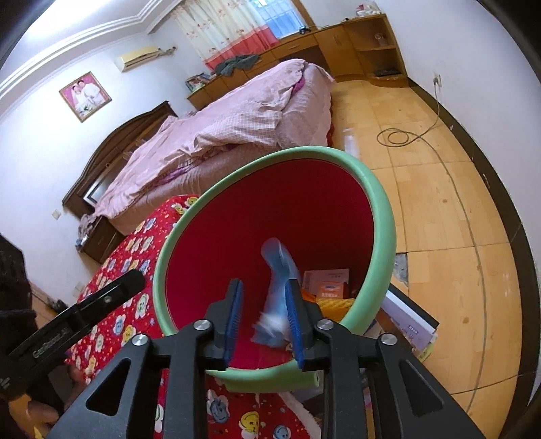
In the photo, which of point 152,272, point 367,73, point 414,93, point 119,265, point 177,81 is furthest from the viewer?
point 177,81

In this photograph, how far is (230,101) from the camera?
129.9 cm

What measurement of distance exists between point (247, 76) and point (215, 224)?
3.05m

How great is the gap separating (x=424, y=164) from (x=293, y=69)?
3.613 feet

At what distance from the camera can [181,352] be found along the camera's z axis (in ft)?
0.19

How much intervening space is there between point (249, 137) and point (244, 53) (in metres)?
2.86

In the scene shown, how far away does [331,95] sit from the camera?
186.9 centimetres

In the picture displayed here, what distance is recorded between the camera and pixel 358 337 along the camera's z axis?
0.07m

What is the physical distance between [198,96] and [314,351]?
3.76 m

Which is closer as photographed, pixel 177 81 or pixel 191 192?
pixel 191 192

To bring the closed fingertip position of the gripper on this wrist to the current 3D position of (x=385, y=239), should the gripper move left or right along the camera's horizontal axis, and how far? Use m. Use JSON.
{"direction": "right", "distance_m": 0.073}

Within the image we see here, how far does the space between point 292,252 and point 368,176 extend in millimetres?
234

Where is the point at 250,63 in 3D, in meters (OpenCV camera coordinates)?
(-0.212, -2.311, 2.204)

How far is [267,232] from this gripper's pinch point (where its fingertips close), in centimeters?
19.4

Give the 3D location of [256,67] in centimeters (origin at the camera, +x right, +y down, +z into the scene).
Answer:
(-12.8, -227.1, 223.6)

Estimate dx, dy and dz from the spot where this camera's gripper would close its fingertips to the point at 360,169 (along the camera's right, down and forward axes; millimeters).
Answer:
(74, -86, 20)

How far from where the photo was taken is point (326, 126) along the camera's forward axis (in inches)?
43.11

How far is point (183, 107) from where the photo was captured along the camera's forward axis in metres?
2.80

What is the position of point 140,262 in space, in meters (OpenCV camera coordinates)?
(-0.214, 0.054, 0.310)

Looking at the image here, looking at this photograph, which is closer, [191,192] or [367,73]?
[191,192]

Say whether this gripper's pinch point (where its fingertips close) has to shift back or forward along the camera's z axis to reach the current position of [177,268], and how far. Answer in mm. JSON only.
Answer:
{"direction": "forward", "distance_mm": 108}

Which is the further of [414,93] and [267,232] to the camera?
[414,93]

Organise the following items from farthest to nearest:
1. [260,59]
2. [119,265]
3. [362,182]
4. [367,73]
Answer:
[260,59]
[367,73]
[119,265]
[362,182]

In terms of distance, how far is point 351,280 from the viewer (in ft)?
1.10

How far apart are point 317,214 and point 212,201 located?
0.14 metres

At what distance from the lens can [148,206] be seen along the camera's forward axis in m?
1.14

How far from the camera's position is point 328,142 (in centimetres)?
119.3
